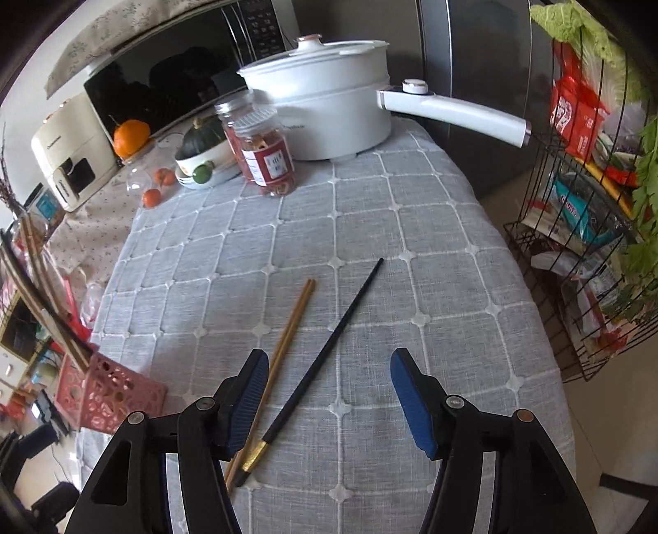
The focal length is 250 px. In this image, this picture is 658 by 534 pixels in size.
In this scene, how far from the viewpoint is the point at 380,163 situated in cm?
33.2

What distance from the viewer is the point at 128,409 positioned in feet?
0.505

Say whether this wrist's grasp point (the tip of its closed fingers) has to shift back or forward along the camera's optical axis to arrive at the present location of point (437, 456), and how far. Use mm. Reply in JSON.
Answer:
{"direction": "back", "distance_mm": 69}

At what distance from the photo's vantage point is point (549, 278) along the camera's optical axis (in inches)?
11.20

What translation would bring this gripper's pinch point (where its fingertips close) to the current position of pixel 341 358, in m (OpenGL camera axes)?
(0.007, -0.020, -0.072)

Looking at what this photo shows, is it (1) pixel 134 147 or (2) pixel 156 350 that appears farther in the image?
(1) pixel 134 147

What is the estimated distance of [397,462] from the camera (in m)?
0.147

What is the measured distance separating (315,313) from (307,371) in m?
0.054

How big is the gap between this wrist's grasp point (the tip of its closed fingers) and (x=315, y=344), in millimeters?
85

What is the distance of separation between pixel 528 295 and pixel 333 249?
20.8 centimetres

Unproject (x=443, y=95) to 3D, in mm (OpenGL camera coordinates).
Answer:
(217, 374, -344)

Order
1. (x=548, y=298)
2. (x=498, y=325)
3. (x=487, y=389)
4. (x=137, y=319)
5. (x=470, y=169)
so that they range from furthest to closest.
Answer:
(x=470, y=169) > (x=548, y=298) > (x=137, y=319) > (x=498, y=325) > (x=487, y=389)

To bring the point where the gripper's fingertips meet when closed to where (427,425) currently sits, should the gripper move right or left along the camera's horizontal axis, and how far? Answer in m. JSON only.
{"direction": "right", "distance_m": 0.029}

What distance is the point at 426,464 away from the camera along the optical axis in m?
0.141

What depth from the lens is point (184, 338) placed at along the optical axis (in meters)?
0.237

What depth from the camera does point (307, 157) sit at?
0.342 meters

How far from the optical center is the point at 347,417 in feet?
0.571

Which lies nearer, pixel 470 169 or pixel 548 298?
pixel 548 298

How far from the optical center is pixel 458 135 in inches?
16.59

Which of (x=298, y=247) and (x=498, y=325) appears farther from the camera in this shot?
(x=298, y=247)

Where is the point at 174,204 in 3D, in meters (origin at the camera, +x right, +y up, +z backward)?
(-0.294, 0.159, -0.389)

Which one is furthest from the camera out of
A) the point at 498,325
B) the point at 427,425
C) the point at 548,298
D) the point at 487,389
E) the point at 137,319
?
the point at 548,298

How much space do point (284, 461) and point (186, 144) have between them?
47.5 cm

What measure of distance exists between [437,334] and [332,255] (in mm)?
130

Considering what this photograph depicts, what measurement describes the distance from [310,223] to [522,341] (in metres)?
0.255

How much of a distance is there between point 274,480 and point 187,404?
0.363 ft

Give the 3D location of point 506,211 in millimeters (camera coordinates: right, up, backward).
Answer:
(552, 246, -633)
